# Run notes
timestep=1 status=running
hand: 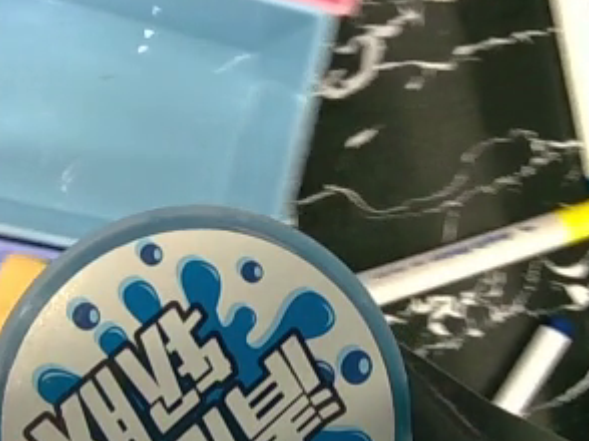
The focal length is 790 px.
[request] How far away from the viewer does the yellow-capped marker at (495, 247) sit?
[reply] 0.299 m
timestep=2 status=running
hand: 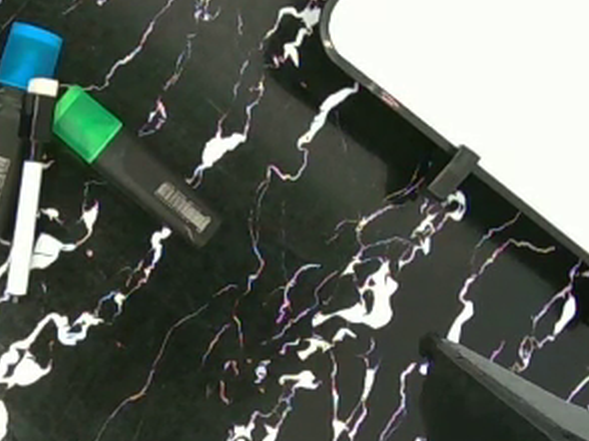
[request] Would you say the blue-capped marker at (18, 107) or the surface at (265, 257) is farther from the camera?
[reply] The surface at (265, 257)
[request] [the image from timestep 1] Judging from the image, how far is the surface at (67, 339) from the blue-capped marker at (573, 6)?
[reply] 0.254 m
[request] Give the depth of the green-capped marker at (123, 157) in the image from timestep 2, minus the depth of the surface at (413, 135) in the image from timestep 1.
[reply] 0.102 m
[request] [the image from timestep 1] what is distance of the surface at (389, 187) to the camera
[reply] 0.294 m
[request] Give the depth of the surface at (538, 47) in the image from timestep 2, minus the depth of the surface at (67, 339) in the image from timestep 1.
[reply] 0.321 m
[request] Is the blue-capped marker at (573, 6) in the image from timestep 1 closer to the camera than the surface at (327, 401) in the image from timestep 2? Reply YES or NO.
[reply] YES
